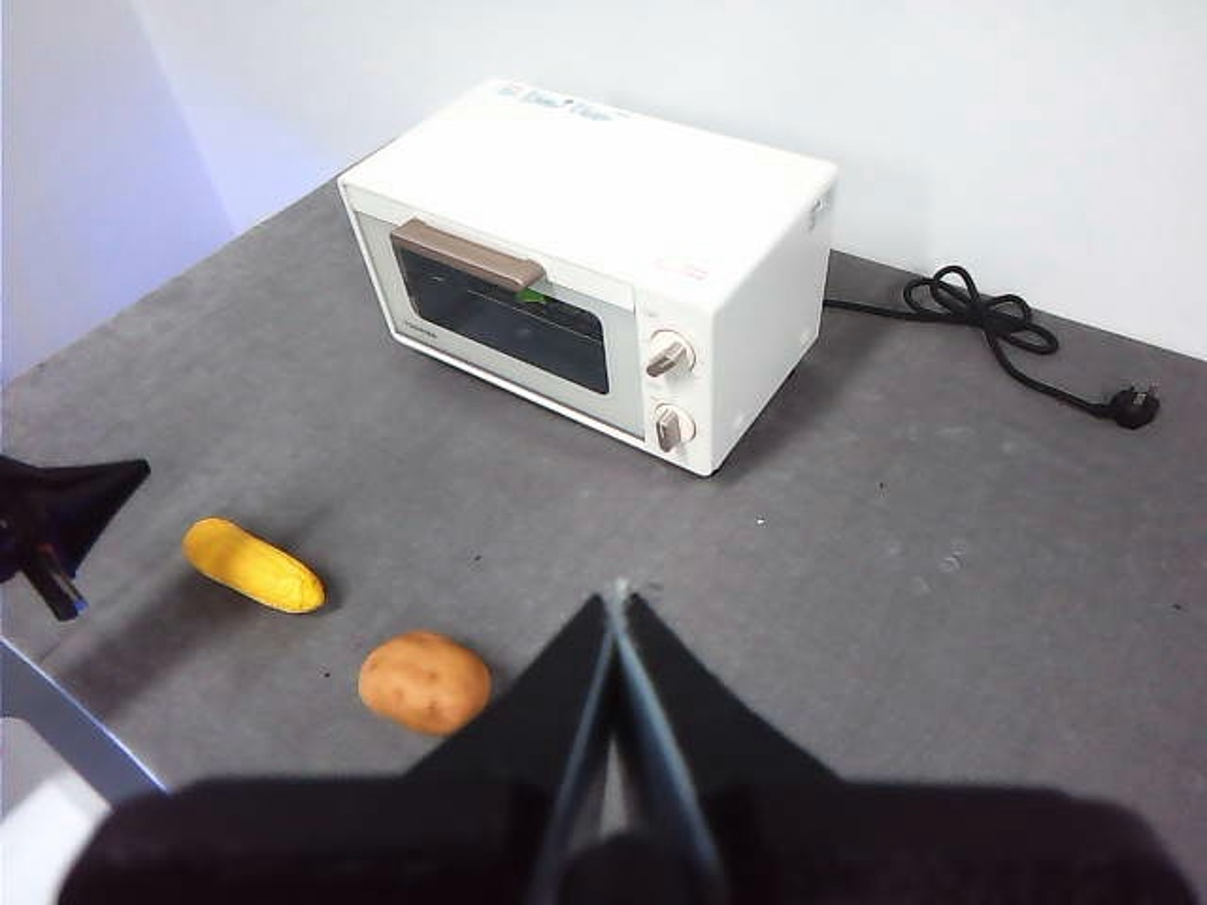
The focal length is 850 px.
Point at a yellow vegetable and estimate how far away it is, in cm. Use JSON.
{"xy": [229, 555], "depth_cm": 65.7}
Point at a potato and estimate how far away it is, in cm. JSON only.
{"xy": [421, 679], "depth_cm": 55.8}
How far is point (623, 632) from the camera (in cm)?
11.4
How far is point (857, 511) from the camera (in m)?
0.69
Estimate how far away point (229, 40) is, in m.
1.24
